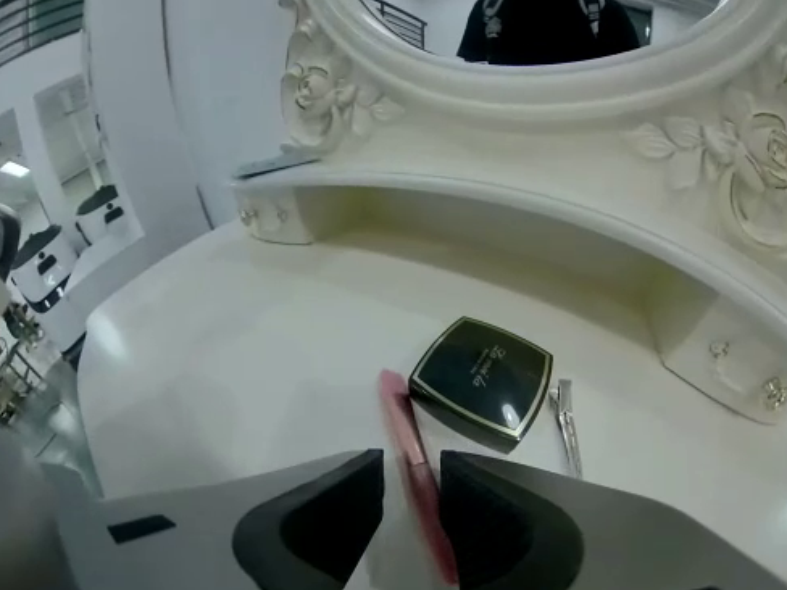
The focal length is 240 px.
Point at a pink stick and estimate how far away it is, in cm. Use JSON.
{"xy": [408, 458], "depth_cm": 11.2}
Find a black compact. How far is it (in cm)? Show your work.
Location: (481, 382)
Edge pixels: (428, 348), (541, 403)
Apparent size = sqrt((541 - 428)**2 + (403 - 348)**2) = 126 px
True size ~ 6.7 cm
Distance = focal length * true size / apparent size = 240 * 6.7 / 126 = 12.8 cm
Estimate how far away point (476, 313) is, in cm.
19.0
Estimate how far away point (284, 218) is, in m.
0.263
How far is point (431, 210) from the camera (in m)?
0.282
